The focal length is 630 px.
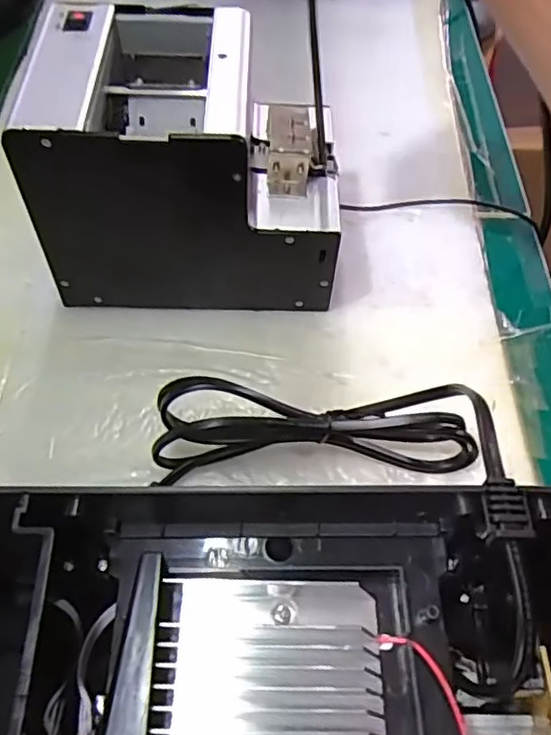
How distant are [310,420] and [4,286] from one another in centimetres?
24.5

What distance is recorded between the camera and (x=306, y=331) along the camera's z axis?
0.421 m

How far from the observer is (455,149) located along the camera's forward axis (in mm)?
534

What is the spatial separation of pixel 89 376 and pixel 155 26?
0.220m

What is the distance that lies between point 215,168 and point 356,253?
0.523ft

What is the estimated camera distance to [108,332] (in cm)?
41.6

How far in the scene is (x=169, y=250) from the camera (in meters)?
0.385

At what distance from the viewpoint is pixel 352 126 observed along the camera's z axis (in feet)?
1.742

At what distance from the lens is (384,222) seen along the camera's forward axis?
478 millimetres

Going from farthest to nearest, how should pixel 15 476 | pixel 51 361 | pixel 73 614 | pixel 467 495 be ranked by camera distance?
1. pixel 51 361
2. pixel 15 476
3. pixel 73 614
4. pixel 467 495

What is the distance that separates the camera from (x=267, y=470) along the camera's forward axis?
0.365 meters

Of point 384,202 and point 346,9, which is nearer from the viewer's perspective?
point 384,202

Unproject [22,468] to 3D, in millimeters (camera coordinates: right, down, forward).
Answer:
(-146, 58, 364)

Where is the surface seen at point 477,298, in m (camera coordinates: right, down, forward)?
(0.141, -0.048, 0.439)

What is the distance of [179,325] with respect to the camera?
0.422m

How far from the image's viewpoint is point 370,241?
0.465 metres

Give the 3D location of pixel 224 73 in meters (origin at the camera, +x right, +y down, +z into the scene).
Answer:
(-0.029, -0.165, 0.352)

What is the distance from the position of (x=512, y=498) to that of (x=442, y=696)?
0.072 m

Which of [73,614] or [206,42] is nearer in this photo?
[73,614]

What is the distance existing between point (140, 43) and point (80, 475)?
268 millimetres

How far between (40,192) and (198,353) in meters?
0.135

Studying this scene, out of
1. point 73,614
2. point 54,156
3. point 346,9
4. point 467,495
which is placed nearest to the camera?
point 467,495

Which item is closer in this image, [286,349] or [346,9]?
[286,349]
